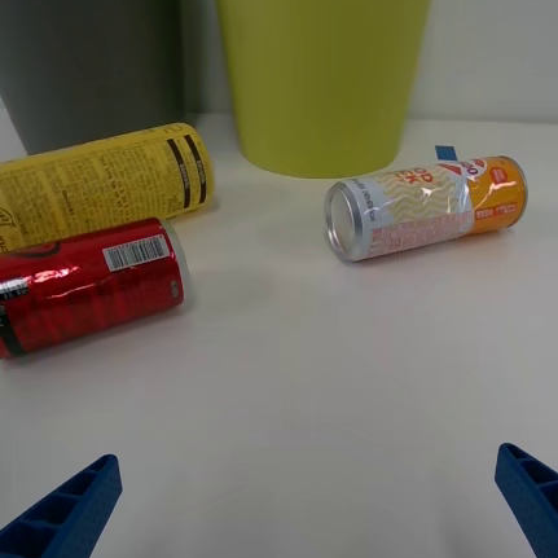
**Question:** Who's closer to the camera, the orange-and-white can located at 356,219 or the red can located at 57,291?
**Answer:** the red can

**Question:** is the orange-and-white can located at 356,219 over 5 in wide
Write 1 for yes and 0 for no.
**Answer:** 0

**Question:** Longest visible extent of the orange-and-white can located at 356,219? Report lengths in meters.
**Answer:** 0.138 m

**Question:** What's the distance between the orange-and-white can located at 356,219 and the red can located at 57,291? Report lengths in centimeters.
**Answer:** 17.2 cm

